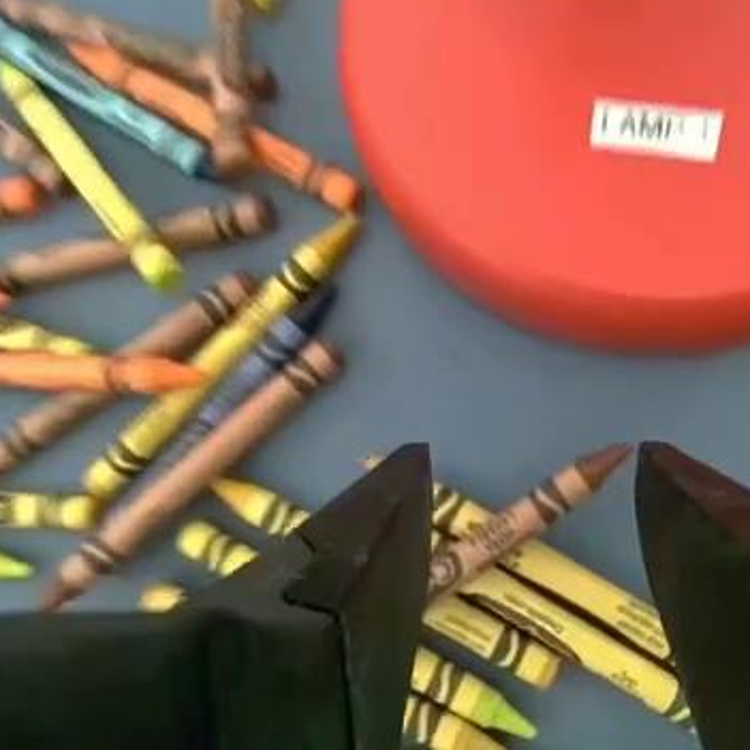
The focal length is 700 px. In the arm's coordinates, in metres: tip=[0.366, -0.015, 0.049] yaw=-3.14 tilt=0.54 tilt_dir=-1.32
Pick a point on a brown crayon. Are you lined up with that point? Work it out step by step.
Brown crayon: at (526, 518)
Where the gripper would land: (552, 482)
Gap right in the image ≈ -0.006 m
Gap up in the image ≈ -0.008 m
Image right, in the arm's axes = (cos(yaw), sin(yaw)) = (cos(-3.14), sin(-3.14)) = (-1.000, -0.002)
Image up, in the arm's axes = (-sin(yaw), cos(yaw)) = (0.002, -1.000)
Move = gap right * image right + gap up * image up = -0.006 * (-1.000, -0.002) + (-0.008) * (0.002, -1.000) = (0.006, 0.008) m
New position = tip + move = (0.366, -0.015) + (0.006, 0.008) = (0.372, -0.007) m
Length of the move = sqrt(0.006^2 + 0.008^2) = 0.010 m
Lined up (within 0.02 m)? 0.010 < 0.02, so yes
